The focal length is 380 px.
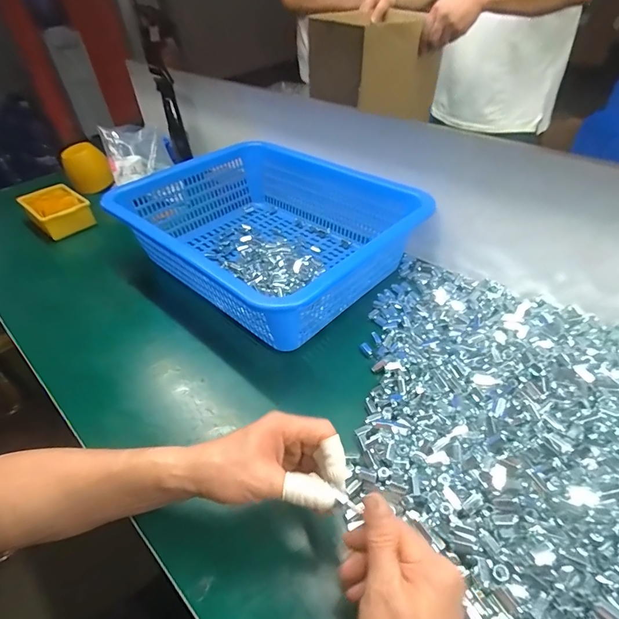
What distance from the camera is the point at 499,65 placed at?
1079 mm

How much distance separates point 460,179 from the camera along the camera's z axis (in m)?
0.62

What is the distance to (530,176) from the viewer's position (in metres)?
0.55

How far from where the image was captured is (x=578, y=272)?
0.54 metres

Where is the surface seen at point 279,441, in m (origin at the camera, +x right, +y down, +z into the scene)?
(-0.025, 0.110, 0.321)

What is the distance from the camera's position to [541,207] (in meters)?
0.56

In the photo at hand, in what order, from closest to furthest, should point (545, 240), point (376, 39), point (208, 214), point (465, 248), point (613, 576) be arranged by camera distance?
point (613, 576) < point (545, 240) < point (465, 248) < point (208, 214) < point (376, 39)

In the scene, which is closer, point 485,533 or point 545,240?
point 485,533

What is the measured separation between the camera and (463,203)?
24.63 inches

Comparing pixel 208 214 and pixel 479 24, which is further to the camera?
pixel 479 24

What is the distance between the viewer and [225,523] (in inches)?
15.64

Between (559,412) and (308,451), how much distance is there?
25.5cm

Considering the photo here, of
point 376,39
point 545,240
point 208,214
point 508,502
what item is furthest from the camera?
point 376,39

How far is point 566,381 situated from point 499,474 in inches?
5.10

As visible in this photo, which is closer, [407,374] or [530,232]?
[407,374]

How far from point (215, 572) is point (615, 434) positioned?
40.7 centimetres

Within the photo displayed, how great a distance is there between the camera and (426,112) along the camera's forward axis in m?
1.00

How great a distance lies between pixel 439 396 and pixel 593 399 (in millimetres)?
152

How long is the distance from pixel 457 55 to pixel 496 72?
0.12 meters

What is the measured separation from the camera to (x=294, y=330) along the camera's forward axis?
511 mm

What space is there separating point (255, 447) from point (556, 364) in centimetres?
34.6

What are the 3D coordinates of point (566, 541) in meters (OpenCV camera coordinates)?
(0.214, 0.194, 0.319)

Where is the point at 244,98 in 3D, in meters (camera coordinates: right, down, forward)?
(-0.151, -0.491, 0.894)
